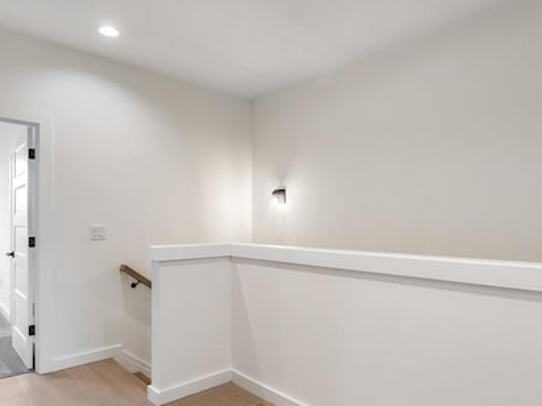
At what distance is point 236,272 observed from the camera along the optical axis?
2.72m

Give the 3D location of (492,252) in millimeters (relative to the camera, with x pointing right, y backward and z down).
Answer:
(1499, -2535, 341)

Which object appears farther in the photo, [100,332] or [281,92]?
[281,92]

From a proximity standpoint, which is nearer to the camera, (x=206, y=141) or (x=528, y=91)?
(x=528, y=91)

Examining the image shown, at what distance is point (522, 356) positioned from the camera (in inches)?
57.0

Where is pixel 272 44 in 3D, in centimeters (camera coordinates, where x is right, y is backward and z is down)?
(1, -313, -127)

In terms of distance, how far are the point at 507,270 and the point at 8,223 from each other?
553 cm

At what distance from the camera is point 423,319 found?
1734 mm

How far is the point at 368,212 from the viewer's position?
3.29 metres

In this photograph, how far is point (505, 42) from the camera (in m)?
2.56

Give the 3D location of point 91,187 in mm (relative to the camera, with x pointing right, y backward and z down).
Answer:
(-1513, -3181, -119)

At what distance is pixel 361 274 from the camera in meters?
1.99

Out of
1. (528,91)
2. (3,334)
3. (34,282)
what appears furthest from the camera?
(3,334)

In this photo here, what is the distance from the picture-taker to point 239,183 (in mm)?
4361

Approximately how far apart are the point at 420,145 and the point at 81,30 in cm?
270

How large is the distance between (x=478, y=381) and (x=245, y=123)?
356 cm

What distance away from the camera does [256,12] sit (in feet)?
8.78

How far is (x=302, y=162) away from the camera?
389cm

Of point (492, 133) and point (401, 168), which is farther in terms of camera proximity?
point (401, 168)

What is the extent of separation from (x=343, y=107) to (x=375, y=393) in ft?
8.12

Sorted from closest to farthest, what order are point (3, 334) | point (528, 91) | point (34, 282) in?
point (528, 91), point (34, 282), point (3, 334)

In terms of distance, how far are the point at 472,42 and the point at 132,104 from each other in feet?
9.13

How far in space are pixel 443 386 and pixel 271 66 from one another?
2.93m
